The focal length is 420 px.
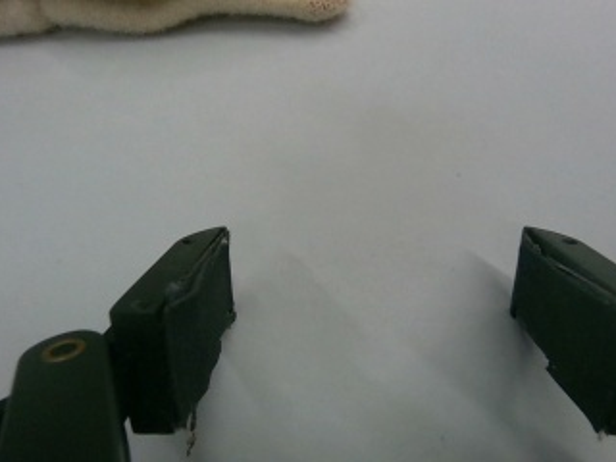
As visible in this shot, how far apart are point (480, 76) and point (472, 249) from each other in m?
0.070

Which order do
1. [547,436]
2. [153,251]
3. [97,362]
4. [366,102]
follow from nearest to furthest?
1. [97,362]
2. [547,436]
3. [153,251]
4. [366,102]

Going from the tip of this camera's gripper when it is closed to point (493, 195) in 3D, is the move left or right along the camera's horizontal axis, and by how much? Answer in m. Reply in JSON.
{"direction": "right", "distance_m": 0.037}

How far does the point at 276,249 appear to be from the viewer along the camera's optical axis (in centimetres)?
11.5

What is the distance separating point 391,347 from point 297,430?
1.12 inches

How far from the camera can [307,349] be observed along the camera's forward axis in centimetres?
10.1

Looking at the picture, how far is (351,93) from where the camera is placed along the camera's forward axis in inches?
5.62

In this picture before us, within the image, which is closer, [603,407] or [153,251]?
[603,407]

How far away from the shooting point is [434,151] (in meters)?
0.128

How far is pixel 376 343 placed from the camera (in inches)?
3.95

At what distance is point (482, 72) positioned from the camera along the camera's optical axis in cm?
14.5

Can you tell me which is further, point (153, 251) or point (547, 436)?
point (153, 251)

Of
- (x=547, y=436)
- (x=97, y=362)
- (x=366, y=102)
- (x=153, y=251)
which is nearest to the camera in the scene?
(x=97, y=362)

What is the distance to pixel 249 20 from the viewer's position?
6.55 inches

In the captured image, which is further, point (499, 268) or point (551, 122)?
point (551, 122)

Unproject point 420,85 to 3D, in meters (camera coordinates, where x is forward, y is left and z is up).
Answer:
(0.143, -0.039, 0.051)

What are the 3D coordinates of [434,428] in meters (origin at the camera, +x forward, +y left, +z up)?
(0.090, -0.028, -0.044)

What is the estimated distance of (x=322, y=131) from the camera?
5.31 inches

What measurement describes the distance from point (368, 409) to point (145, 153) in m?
0.100

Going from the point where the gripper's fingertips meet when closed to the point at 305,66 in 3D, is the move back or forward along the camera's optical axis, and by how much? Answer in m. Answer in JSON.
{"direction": "forward", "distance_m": 0.040}

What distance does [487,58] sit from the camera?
14.8cm

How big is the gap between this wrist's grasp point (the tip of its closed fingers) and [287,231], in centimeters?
2.4

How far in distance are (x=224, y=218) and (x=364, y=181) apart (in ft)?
0.139

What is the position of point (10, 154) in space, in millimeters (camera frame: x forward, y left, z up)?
(139, 94, 24)

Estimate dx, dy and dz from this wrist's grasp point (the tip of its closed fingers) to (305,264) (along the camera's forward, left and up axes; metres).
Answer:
(0.001, 0.018, -0.003)

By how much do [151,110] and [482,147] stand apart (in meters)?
0.109

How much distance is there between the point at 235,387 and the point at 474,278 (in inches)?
2.57
